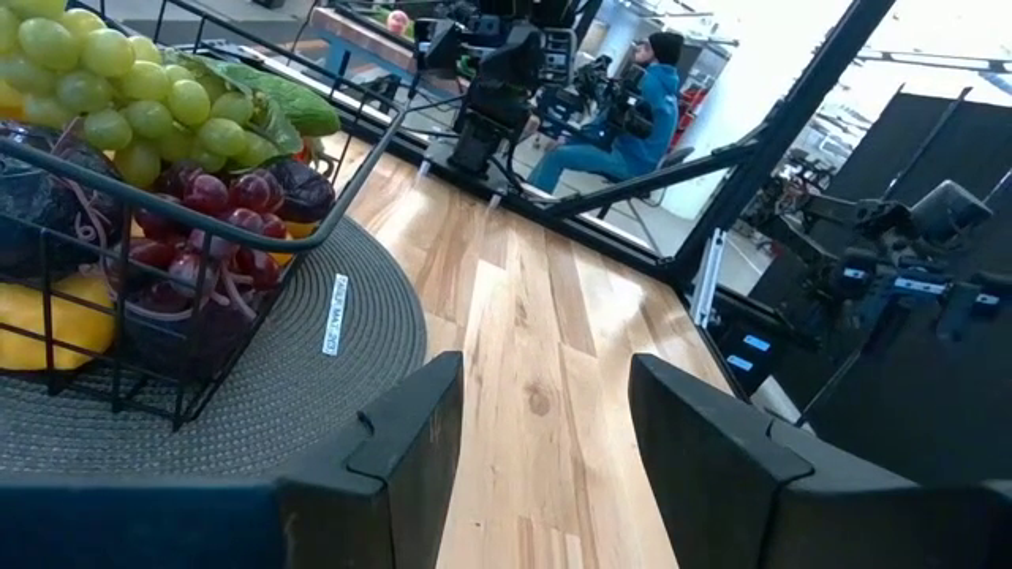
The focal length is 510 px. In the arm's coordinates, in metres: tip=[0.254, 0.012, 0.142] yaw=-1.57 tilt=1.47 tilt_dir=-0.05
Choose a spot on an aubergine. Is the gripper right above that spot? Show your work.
Aubergine: at (40, 199)
Spot straight below the gripper: below the image
Offset right in the image ≈ -0.169 m
Offset up in the image ≈ 0.091 m
Image right, in the arm's axes = (cos(yaw), sin(yaw)) = (cos(-1.57), sin(-1.57)) = (0.001, -1.000)
Image up, in the arm's axes = (-sin(yaw), cos(yaw)) = (1.000, 0.001)
Move = offset right × image right + offset up × image up = -0.169 × (0.001, -1.000) + 0.091 × (1.000, 0.001) = (0.091, 0.169) m
Target = tip + move = (0.254, 0.012) + (0.091, 0.169) = (0.345, 0.181) m
Distance to move = √(0.091² + 0.169²) = 0.192 m
Lined up (within 0.02 m)? 0.192 ≥ 0.02, so no
